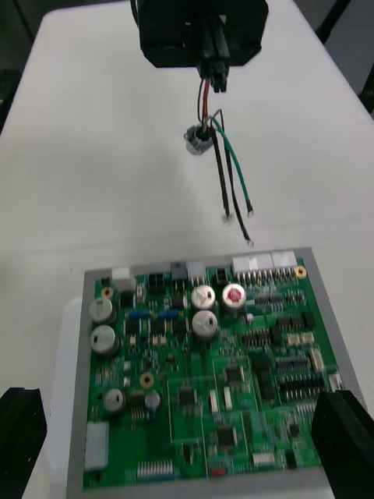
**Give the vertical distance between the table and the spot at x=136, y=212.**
0.000 metres

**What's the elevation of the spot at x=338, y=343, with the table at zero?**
0.145 metres

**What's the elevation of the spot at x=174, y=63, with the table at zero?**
0.207 metres

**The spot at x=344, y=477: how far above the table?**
0.257 metres

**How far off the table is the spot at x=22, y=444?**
0.272 metres

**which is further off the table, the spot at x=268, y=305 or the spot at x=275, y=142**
The spot at x=268, y=305

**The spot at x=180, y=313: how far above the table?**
0.145 metres

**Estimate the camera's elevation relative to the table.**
0.365 metres

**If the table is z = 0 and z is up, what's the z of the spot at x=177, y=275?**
0.156 metres

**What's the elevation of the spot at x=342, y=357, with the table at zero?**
0.145 metres

